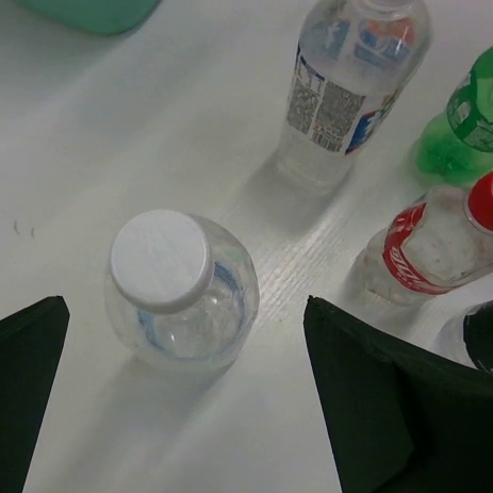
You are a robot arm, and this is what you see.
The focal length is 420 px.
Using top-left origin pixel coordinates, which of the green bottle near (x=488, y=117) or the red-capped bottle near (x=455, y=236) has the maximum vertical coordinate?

The red-capped bottle

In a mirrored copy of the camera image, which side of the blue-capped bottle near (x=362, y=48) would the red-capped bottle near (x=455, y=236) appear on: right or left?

Left

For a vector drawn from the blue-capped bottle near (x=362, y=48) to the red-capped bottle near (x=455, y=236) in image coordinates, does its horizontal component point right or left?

Right

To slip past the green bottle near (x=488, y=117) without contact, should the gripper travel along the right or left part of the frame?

Left

